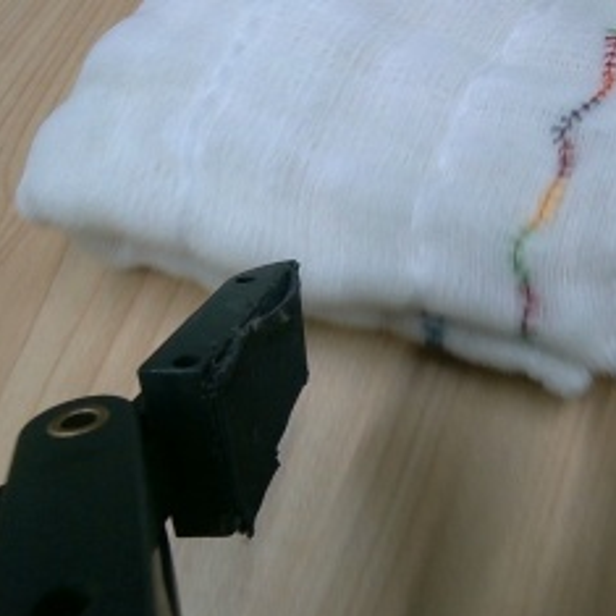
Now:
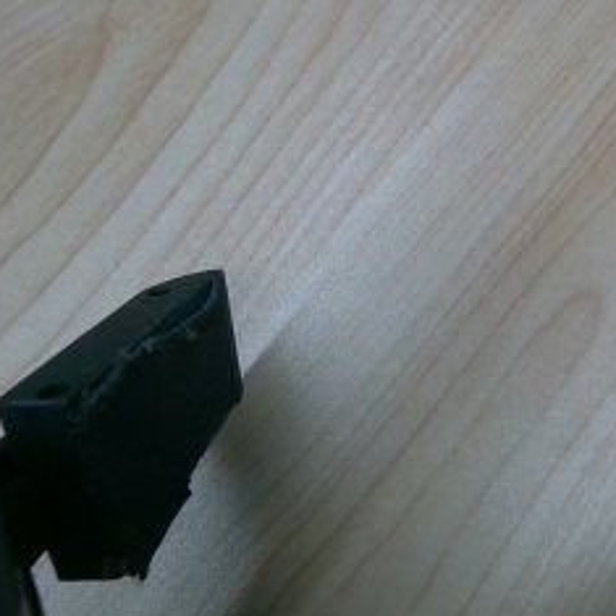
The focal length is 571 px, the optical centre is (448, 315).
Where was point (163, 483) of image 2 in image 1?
on the gripper
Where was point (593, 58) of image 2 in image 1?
[300, 582]
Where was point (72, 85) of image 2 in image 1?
out of view
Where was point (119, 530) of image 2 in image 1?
on the gripper
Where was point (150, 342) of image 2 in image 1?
on the gripper
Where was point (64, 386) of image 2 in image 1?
on the gripper
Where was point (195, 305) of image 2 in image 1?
on the gripper
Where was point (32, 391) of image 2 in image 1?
on the gripper
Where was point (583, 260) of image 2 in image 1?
out of view
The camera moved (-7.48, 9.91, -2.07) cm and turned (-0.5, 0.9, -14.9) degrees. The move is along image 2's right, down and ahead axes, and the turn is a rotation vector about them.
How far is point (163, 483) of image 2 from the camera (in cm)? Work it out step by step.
Same point in image 1: it moves with the camera, so can't triangulate
Estimated depth ~ 6.7 cm
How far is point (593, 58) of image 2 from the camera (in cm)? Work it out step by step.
Same point in image 1: (300, 582)
Lens distortion: small
With the camera's turn undone = (300, 582) rotated by (0.5, -0.9, 14.9) degrees = (228, 529)
Shift in y = 529 - 58 = 471 px
Pixels from centre = 529 - 315 = 214 px
Depth = (focal length * move down - pixels from centre * move ahead) / shift = (571 * 9.91 - 214 * (-2.07)) / 471 = (5658.61 - (-442.98)) / 471 = 6101.59 / 471 = 13.0 cm
